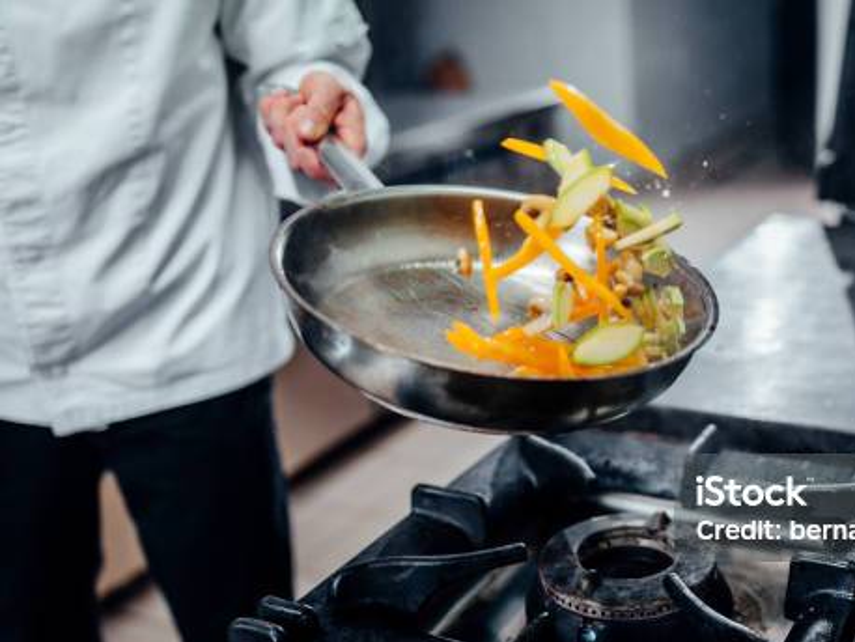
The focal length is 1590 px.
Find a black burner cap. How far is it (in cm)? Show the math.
Location: (626, 590)
Opposite edges: (540, 581), (730, 601)
Apparent span = sqrt((730 - 540)^2 + (601 - 581)^2) = 191 px
Actual span: about 12.2 cm
Depth = focal length * actual span / apparent span = 1590 * 12.2 / 191 = 101.6 cm
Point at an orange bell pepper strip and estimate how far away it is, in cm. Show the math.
Location: (542, 155)
Opposite edges: (501, 140), (637, 191)
Apparent span = sqrt((637 - 501)^2 + (191 - 140)^2) = 145 px
Actual span: about 9.6 cm
Depth = focal length * actual span / apparent span = 1590 * 9.6 / 145 = 105.3 cm
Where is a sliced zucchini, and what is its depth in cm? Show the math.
Location: (607, 344)
Opposite edges: (572, 357), (641, 331)
Apparent span = sqrt((641 - 572)^2 + (357 - 331)^2) = 74 px
Actual span: about 4.5 cm
Depth = focal length * actual span / apparent span = 1590 * 4.5 / 74 = 96.7 cm
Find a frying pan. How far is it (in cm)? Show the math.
Location: (417, 293)
Opposite edges: (275, 237), (659, 390)
Apparent span = sqrt((659 - 275)^2 + (390 - 237)^2) = 413 px
Actual span: about 27.7 cm
Depth = focal length * actual span / apparent span = 1590 * 27.7 / 413 = 106.6 cm
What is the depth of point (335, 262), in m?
1.086
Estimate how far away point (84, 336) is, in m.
1.349
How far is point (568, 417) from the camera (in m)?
0.957
